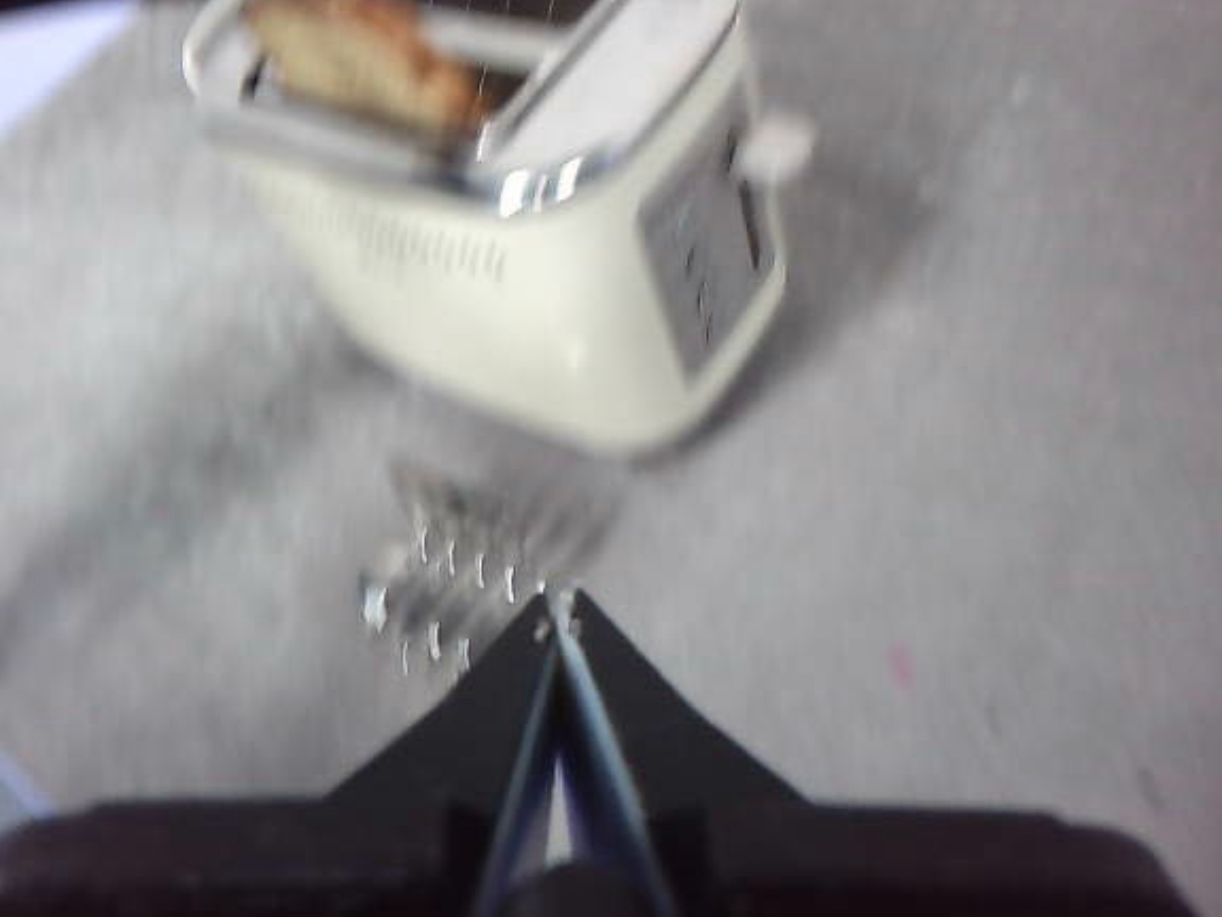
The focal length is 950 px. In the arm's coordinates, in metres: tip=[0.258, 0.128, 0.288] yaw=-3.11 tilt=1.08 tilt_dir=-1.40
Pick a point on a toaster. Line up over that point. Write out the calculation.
Toaster: at (567, 268)
Going straight down, the gripper lands: below the image
Offset right in the image ≈ -0.028 m
Offset up in the image ≈ 0.223 m
Image right, in the arm's axes = (cos(yaw), sin(yaw)) = (cos(-3.11), sin(-3.11)) = (-1.000, -0.032)
Image up, in the arm's axes = (-sin(yaw), cos(yaw)) = (0.032, -1.000)
Move = offset right * image right + offset up * image up = -0.028 * (-1.000, -0.032) + 0.223 * (0.032, -1.000) = (0.035, -0.222) m
New position = tip + move = (0.258, 0.128) + (0.035, -0.222) = (0.293, -0.094) m
Distance to move = sqrt(0.035^2 + (-0.222)^2) = 0.225 m
Lined up before the move (within 0.02 m)? 0.225 >= 0.02, so no
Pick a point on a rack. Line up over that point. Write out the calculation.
Rack: at (480, 563)
Going straight down, the gripper lands: below the image
Offset right in the image ≈ -0.108 m
Offset up in the image ≈ 0.196 m
Image right, in the arm's axes = (cos(yaw), sin(yaw)) = (cos(-3.11), sin(-3.11)) = (-1.000, -0.032)
Image up, in the arm's axes = (-sin(yaw), cos(yaw)) = (0.032, -1.000)
Move = offset right * image right + offset up * image up = -0.108 * (-1.000, -0.032) + 0.196 * (0.032, -1.000) = (0.114, -0.193) m
New position = tip + move = (0.258, 0.128) + (0.114, -0.193) = (0.372, -0.065) m
Distance to move = sqrt(0.114^2 + (-0.193)^2) = 0.224 m
Lined up before the move (within 0.02 m)? 0.224 >= 0.02, so no
